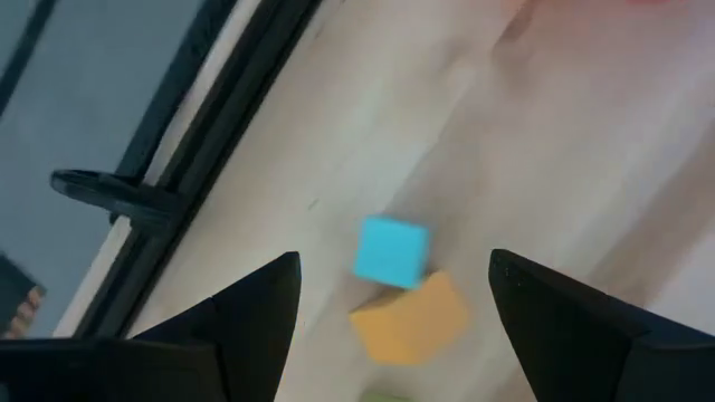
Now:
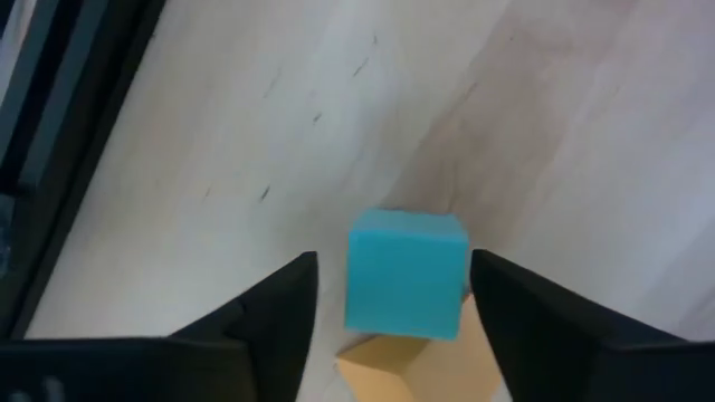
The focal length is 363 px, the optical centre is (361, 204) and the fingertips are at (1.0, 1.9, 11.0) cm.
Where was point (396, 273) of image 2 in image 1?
[385, 245]
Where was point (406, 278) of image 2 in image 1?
[390, 248]
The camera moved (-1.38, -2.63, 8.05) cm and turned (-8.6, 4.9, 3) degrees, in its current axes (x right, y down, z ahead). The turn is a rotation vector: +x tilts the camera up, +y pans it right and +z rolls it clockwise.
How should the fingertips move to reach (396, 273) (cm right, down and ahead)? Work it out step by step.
Same point in image 1: (385, 245)
Lens distortion: small
Without the rotation = (385, 245) rotated by (8.6, -4.9, -3) degrees = (355, 190)
Parallax in y = 190 - 273 = -83 px
Pixels from centre = 190 - 204 = -14 px
Depth = (focal length × move down - pixels from centre × move ahead) / parallax = (363 × (-2.63) - (-14) × 8.05) / (-83) = (-954.69 - (-112.7)) / (-83) = -841.99 / (-83) = 10.1 cm
Right of the camera = (x - centre x) × depth / focal length = (396 - 361) × 10.1 / 363 = 1.0 cm
Down from the camera = (y - centre y) × depth / focal length = (273 - 204) × 10.1 / 363 = 1.9 cm
Offset = (right, down, depth) - fingertips = (1.0, 1.9, 10.1) - (1.0, 1.9, 11.0) = (0.0, 0.0, -0.9) cm
Between the fingers? yes
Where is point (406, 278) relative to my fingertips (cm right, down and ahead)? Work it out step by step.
Same point in image 1: (390, 248)
Lens distortion: small
Without the rotation = (390, 248) rotated by (8.6, -4.9, -3) degrees = (360, 192)
Parallax in y = 192 - 278 = -86 px
Pixels from centre = 192 - 204 = -12 px
Depth = (focal length × move down - pixels from centre × move ahead) / parallax = (363 × (-2.63) - (-12) × 8.05) / (-86) = (-954.69 - (-96.6)) / (-86) = -858.09 / (-86) = 10.0 cm
Right of the camera = (x - centre x) × depth / focal length = (406 - 361) × 10.0 / 363 = 1.2 cm
Down from the camera = (y - centre y) × depth / focal length = (278 - 204) × 10.0 / 363 = 2.0 cm
Offset = (right, down, depth) - fingertips = (1.2, 2.0, 10.0) - (1.0, 1.9, 11.0) = (0.2, 0.1, -1.0) cm
Between the fingers? yes
